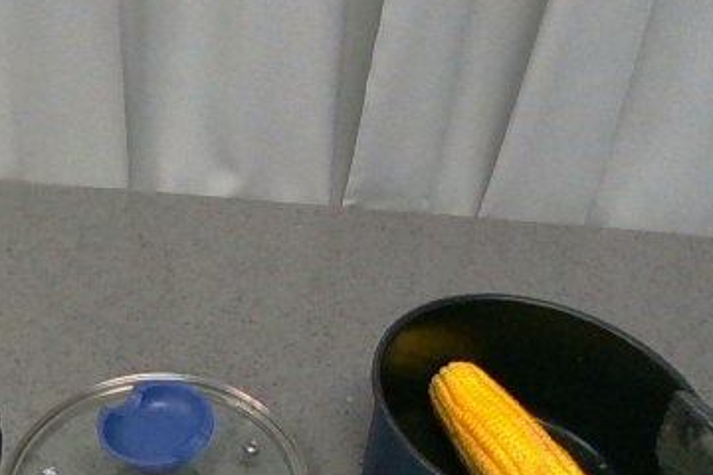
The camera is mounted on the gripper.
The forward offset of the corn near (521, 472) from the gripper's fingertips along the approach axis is 21cm.
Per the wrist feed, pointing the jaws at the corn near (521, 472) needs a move down.
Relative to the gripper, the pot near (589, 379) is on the right.
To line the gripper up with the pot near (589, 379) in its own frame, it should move 19cm right and 22cm down.
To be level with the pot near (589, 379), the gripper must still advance 29cm.
